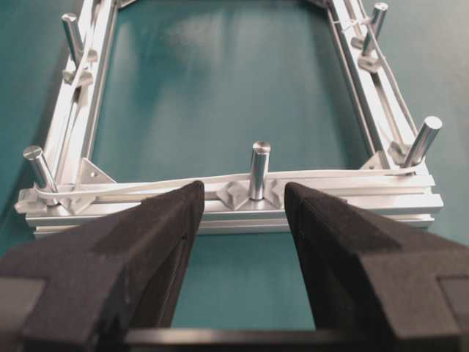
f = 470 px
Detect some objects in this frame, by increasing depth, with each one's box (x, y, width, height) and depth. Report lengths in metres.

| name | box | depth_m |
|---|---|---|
| metal peg | [249, 141, 22, 59] | 0.305 |
| metal peg | [403, 116, 40, 52] | 0.317 |
| metal peg | [23, 145, 35, 60] | 0.319 |
| aluminum frame | [15, 0, 428, 237] | 0.337 |
| metal peg | [62, 13, 22, 54] | 0.389 |
| white elastic band | [70, 26, 23, 69] | 0.433 |
| white elastic band | [358, 0, 60, 136] | 0.434 |
| metal peg | [362, 2, 26, 54] | 0.449 |

